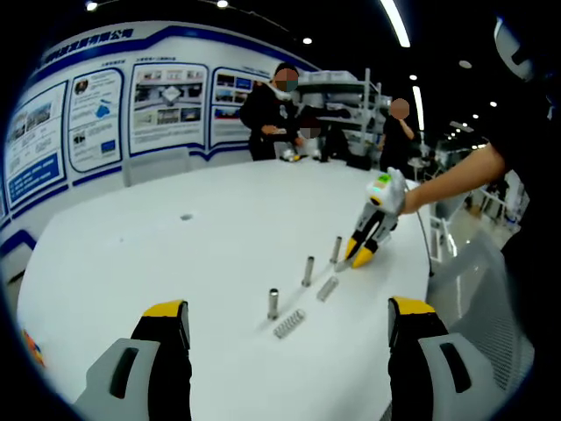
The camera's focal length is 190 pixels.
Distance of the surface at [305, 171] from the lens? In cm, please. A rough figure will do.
113
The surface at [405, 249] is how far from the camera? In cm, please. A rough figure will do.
41
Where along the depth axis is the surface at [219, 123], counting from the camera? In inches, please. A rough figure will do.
81
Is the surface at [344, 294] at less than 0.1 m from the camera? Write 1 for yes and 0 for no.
0
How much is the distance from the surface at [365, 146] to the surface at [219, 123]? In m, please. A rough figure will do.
1.83
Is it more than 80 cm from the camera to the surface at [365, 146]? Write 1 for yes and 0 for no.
1
